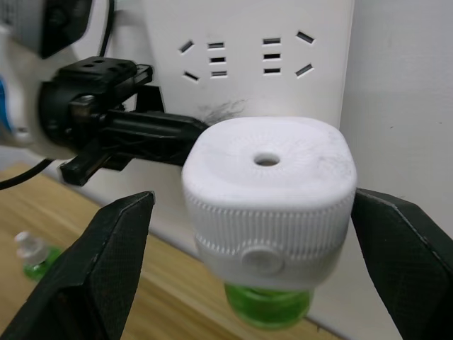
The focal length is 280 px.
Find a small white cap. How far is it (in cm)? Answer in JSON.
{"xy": [33, 249], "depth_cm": 30.8}
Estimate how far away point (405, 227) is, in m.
0.07
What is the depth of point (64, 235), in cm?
36.3
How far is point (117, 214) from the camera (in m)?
0.08
